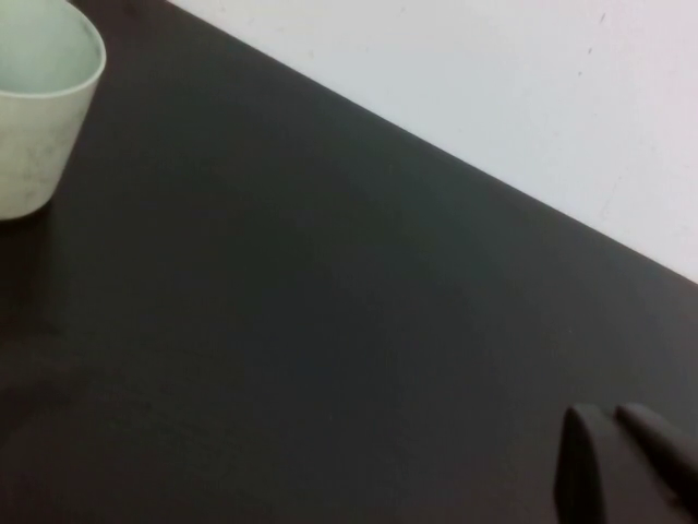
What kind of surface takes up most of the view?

It is a plain, dark, nearly black flat surface.

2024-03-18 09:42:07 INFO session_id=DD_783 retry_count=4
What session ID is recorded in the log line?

DD_783

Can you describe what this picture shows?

A pale, open-topped cup stands at the upper left on a dark surface beside a white area, with dark gripper tips at the lower right.

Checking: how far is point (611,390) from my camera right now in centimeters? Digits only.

45.9

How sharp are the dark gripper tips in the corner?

They are blurry and out of focus.

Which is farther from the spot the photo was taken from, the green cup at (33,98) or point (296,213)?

point (296,213)

